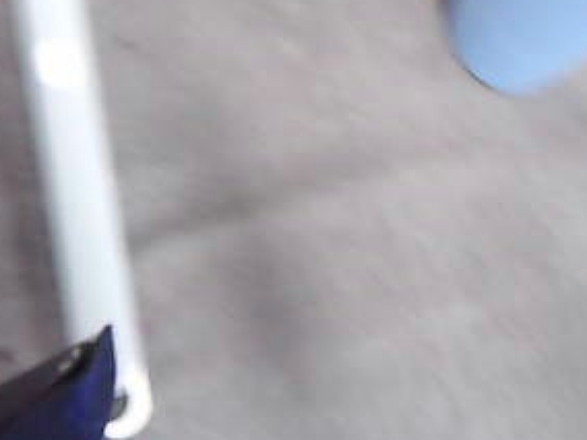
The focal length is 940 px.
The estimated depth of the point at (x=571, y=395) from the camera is 36.1 centimeters.
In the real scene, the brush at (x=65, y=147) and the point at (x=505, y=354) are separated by 17.7 centimeters, point to point.
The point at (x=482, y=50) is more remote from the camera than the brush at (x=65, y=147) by 7.0 centimeters.
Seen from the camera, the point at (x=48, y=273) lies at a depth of 32.0 centimeters.
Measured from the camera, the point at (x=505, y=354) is 35.8 centimeters away.
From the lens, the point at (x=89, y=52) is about 35.6 centimeters away.
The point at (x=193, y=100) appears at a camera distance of 36.1 centimeters.
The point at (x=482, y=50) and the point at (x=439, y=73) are 2.2 centimeters apart.
